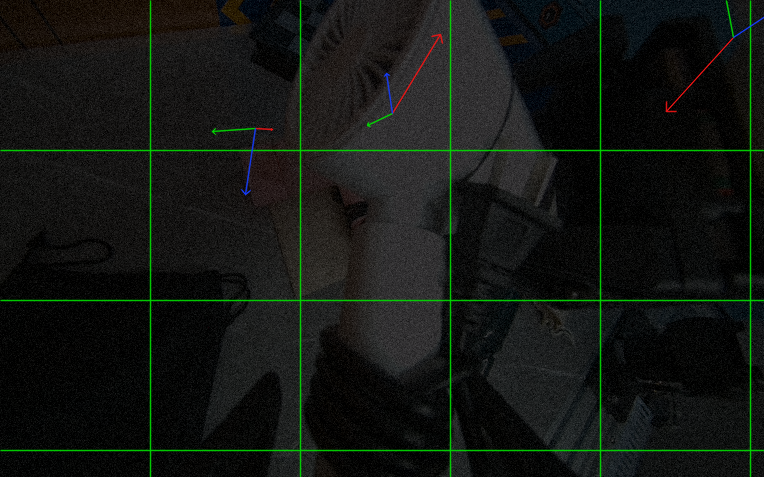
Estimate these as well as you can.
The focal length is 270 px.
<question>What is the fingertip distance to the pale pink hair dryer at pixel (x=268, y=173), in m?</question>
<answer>0.274</answer>
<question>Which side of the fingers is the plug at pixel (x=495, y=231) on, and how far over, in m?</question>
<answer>right by 0.034</answer>
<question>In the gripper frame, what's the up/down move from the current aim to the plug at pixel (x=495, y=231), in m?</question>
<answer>up by 0.055</answer>
